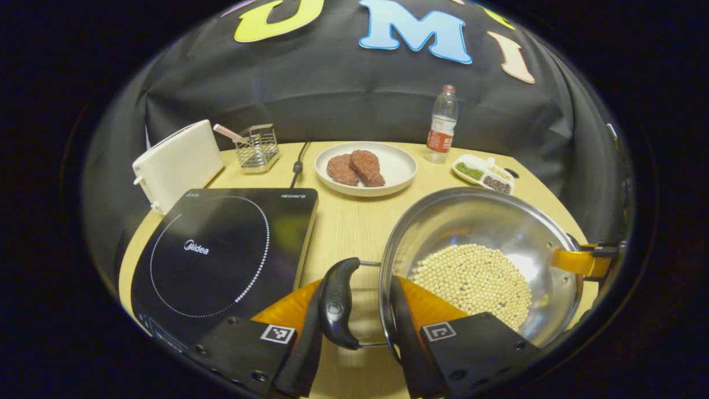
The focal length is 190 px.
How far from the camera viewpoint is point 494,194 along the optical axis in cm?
20.7

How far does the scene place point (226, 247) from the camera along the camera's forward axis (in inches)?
6.54

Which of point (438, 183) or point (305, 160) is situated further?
point (305, 160)

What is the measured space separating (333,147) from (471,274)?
0.412m

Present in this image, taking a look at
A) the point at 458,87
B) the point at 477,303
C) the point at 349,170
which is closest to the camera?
the point at 477,303

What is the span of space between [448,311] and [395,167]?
369 millimetres

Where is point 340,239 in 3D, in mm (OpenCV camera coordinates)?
(-20, 65, 254)

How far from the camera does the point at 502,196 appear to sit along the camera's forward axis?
204 millimetres

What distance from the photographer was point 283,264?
0.522ft

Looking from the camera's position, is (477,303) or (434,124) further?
(434,124)

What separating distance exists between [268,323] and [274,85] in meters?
0.621

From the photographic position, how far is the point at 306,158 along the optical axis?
1.515ft

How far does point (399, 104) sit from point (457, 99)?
200mm

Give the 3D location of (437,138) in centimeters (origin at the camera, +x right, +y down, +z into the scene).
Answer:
(20.4, -17.2, 39.9)

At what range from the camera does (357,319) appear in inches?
6.37

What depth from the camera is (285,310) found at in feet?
0.285

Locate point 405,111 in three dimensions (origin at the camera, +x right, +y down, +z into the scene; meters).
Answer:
(0.156, -0.310, 0.494)

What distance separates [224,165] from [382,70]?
0.563 metres

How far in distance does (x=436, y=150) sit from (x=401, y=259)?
1.176 ft

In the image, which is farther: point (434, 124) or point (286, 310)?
point (434, 124)

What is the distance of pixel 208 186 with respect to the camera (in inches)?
14.62

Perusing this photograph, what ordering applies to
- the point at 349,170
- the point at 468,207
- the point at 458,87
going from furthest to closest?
the point at 458,87, the point at 349,170, the point at 468,207

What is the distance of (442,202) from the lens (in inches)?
7.95
